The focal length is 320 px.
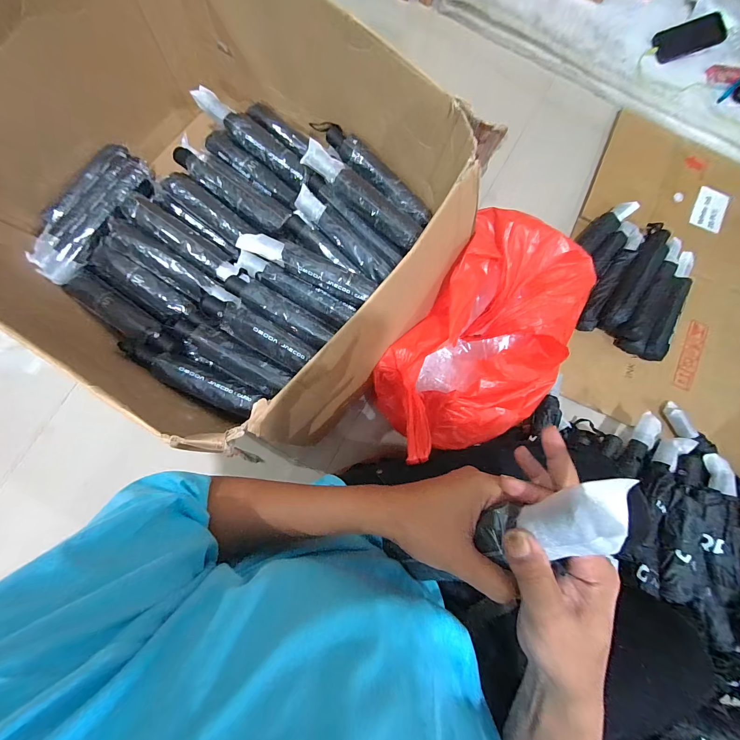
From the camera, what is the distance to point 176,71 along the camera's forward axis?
67.0 centimetres

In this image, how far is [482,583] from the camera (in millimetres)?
238

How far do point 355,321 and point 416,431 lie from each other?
0.194 m

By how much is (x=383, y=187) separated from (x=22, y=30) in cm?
58.8

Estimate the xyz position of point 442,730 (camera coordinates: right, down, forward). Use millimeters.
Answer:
(52, 258, 227)

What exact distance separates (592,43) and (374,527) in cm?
126.2

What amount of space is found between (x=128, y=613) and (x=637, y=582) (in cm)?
79.8

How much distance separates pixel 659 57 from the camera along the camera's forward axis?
2.702ft

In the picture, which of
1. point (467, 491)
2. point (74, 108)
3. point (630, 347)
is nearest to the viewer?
point (467, 491)

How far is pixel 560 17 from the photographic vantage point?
81.1cm

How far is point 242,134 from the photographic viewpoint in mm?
652

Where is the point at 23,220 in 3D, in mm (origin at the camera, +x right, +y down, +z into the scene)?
(-680, -293, 620)

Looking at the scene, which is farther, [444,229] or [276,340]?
[276,340]

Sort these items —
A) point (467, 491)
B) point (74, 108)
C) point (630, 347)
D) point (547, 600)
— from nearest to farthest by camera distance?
1. point (547, 600)
2. point (467, 491)
3. point (74, 108)
4. point (630, 347)

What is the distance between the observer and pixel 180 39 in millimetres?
629

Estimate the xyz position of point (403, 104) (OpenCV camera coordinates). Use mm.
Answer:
(54, -430, 512)

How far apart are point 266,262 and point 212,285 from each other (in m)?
0.115

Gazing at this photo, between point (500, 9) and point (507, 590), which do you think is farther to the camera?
point (500, 9)

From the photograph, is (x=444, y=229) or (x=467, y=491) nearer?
(x=467, y=491)

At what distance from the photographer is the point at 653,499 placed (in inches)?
23.74

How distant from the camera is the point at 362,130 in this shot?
0.618m

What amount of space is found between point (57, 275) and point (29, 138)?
233 millimetres

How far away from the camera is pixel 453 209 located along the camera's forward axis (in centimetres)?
45.9
